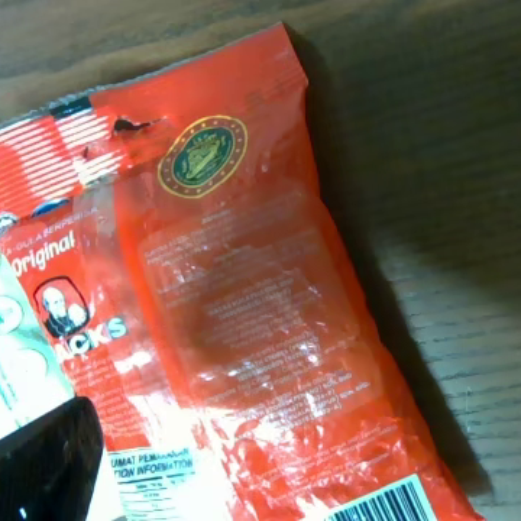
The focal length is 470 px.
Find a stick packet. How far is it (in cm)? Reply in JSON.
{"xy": [141, 188], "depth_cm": 13.1}
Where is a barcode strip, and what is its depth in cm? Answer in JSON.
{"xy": [404, 494], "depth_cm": 12.3}
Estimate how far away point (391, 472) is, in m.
0.123
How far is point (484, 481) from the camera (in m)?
0.143
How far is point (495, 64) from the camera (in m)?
0.132
